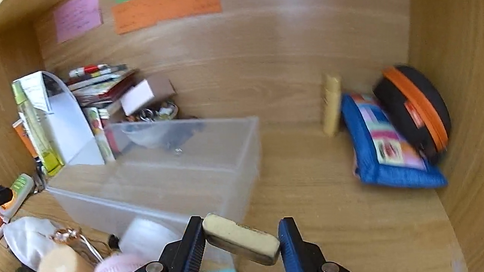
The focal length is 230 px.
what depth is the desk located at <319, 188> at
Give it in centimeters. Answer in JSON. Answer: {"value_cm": 28.5}
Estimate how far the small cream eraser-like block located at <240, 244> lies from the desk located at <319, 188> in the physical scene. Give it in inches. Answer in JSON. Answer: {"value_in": 8.1}
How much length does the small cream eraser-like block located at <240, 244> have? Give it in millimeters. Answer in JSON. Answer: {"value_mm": 39}
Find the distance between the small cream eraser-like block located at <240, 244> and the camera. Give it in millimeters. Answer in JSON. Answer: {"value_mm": 105}
